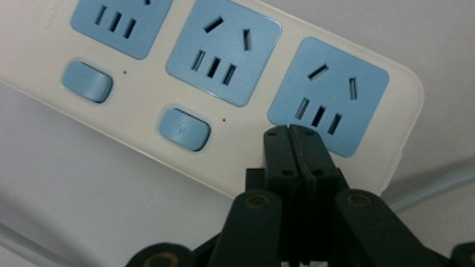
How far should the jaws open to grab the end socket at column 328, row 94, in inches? Roughly 1.3in.
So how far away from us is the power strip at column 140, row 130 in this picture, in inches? 4.5in or so.
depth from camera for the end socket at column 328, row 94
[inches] I'd say 4.3in.
